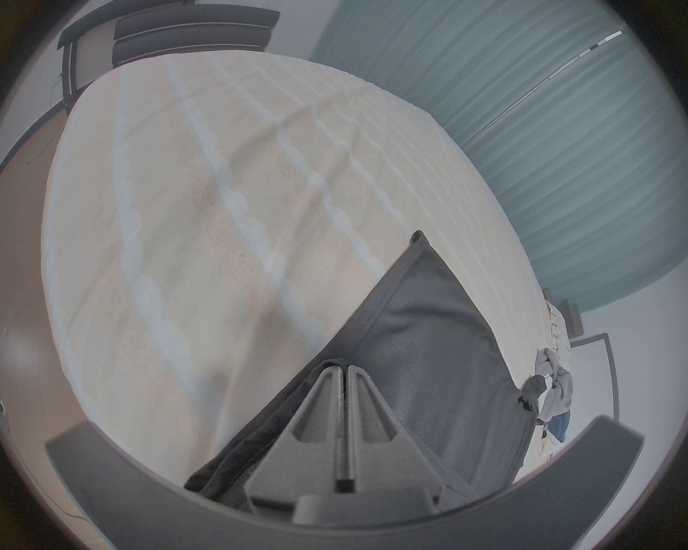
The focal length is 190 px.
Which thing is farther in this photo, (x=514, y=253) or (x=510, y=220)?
(x=510, y=220)

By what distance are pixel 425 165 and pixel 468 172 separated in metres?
0.461

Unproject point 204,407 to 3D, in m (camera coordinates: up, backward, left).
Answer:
(-0.069, -0.069, 0.072)

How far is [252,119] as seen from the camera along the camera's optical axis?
0.497ft

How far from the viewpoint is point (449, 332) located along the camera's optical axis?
176 mm

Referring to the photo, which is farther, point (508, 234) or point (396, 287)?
point (508, 234)

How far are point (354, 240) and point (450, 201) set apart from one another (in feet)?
0.946

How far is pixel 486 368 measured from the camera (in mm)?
197

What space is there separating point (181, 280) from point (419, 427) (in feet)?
0.669

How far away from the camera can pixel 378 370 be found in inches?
4.87

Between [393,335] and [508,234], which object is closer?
[393,335]

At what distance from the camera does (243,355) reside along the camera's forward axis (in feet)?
0.296

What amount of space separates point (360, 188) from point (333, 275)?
11.3 cm

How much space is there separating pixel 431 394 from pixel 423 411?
1.8 cm

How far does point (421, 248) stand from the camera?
19.0cm

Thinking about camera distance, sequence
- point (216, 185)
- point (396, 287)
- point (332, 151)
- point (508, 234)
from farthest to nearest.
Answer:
point (508, 234)
point (332, 151)
point (396, 287)
point (216, 185)

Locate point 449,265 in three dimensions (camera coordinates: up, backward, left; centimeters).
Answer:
(1.3, -23.1, -14.4)

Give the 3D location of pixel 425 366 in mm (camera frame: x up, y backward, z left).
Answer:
(-81, -146, -73)

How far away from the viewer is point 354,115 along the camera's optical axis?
270 mm

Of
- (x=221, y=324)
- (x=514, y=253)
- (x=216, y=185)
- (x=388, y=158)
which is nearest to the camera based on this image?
(x=221, y=324)

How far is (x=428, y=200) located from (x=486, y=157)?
127.6 centimetres

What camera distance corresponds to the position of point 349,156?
0.206 m

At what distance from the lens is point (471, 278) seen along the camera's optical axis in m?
0.255
